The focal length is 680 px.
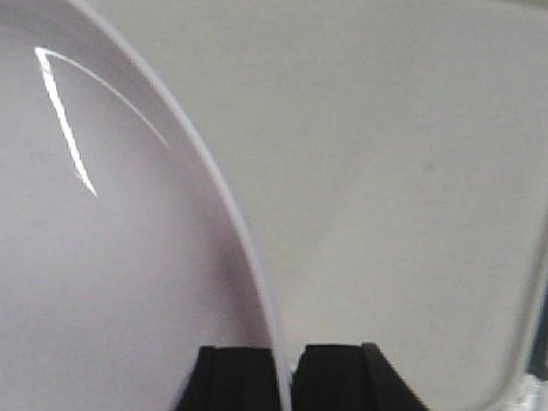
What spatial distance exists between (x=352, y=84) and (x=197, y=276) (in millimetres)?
249

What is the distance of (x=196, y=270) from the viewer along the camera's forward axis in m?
0.154

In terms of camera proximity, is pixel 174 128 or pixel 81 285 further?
pixel 81 285

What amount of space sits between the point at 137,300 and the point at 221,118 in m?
0.219

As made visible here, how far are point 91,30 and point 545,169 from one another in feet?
0.888

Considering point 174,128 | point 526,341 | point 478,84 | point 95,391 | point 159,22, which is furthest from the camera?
point 159,22

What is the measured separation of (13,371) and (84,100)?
2.75 inches

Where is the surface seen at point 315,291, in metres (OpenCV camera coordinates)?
(0.019, 0.040, 0.316)

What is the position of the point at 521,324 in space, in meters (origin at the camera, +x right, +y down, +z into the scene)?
(0.110, 0.053, 0.302)

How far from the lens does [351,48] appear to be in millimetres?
395

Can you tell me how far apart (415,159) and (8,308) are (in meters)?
0.232

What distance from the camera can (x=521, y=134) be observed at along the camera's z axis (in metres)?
0.355

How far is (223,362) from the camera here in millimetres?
104

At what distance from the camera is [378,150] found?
1.168ft

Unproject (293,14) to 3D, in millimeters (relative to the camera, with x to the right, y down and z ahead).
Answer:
(12, -114, 410)

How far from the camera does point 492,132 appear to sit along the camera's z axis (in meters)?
0.357

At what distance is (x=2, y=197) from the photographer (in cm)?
17.3

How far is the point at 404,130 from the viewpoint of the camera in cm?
36.1

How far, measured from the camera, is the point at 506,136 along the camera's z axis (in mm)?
356

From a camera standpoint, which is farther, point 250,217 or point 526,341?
point 250,217

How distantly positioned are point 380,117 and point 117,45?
0.261m

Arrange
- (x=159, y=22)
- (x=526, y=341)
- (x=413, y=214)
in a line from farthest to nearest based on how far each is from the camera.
1. (x=159, y=22)
2. (x=413, y=214)
3. (x=526, y=341)

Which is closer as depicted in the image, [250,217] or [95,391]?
[95,391]
